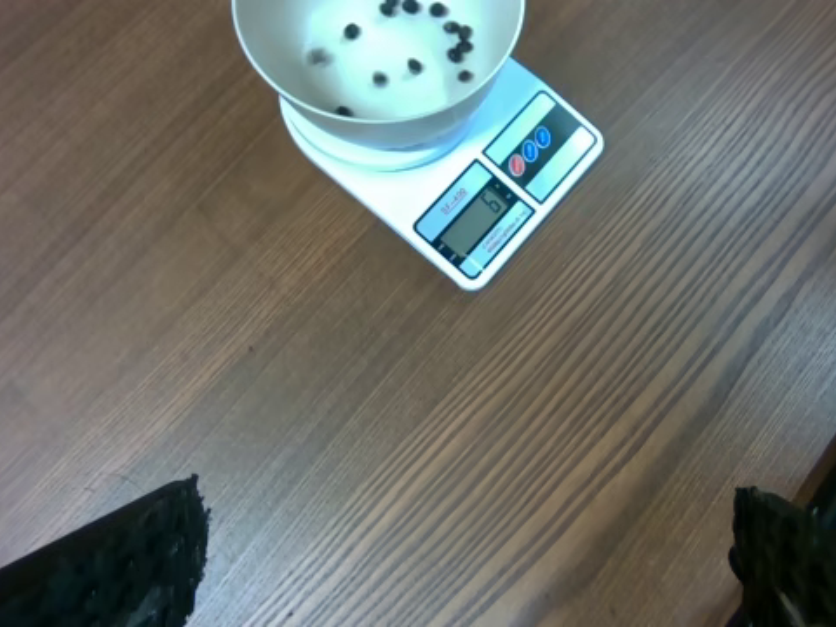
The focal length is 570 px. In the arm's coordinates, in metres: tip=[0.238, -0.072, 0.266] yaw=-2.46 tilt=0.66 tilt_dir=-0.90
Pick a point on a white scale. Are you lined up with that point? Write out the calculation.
White scale: at (465, 192)
Where the gripper would land if lowered straight down: (471, 454)
Gap right in the image ≈ -0.007 m
Gap up in the image ≈ 0.173 m
Image right, in the arm's axes = (cos(yaw), sin(yaw)) = (cos(-2.46), sin(-2.46)) = (-0.777, -0.630)
Image up, in the arm's axes = (-sin(yaw), cos(yaw)) = (0.630, -0.777)
Move = gap right * image right + gap up * image up = -0.007 * (-0.777, -0.630) + 0.173 * (0.630, -0.777) = (0.114, -0.130) m
Target = tip + move = (0.238, -0.072) + (0.114, -0.130) = (0.352, -0.202) m
Distance to move = sqrt(0.114^2 + (-0.130)^2) = 0.173 m
Lined up (within 0.02 m)? 0.173 >= 0.02, so no
